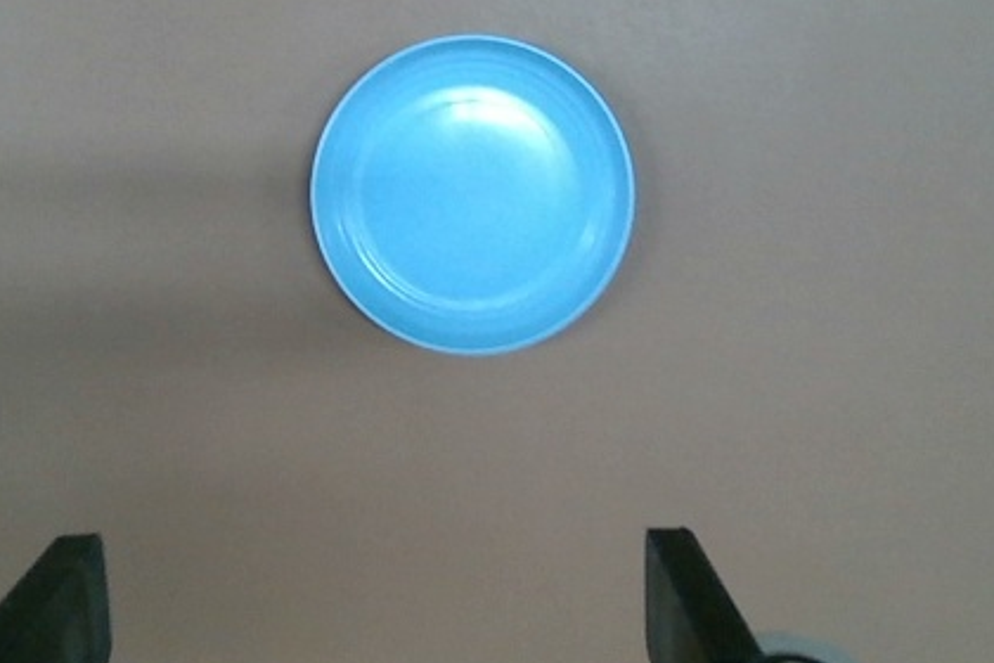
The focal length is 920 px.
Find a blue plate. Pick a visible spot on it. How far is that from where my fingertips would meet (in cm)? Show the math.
Where the fingertips would meet: pixel (378, 543), depth ≈ 16.4 cm
Blue plate: pixel (472, 171), depth ≈ 57.8 cm
Forward = object depth - fingertip depth = 57.8 - 16.4 = 41.4 cm
Right of the fingertips ≈ 3.2 cm
Down from the fingertips ≈ -8.4 cm
Total distance = sqrt(forward^2 + right^2 + down^2) = sqrt(41.4^2 + 3.2^2 + (-8.4)^2) = 42.4 cm
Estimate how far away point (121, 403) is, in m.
0.614
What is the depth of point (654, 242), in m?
0.585
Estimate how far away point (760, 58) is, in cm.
56.6
